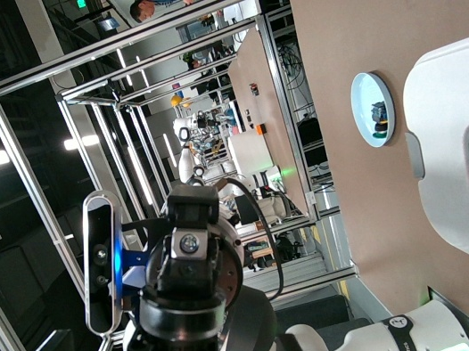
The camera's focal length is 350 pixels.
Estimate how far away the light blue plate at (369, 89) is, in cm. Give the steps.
Actual size ≈ 18.3 cm
Opposite edges: (367, 73), (379, 146)
Size in the image = √((379 − 367)² + (146 − 73)²) = 74 px
Depth = focal length × actual size / size in the image = 350 × 18.3 / 74 = 86.6 cm
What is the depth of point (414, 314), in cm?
82.4
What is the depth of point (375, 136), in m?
0.88
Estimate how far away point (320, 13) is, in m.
0.99
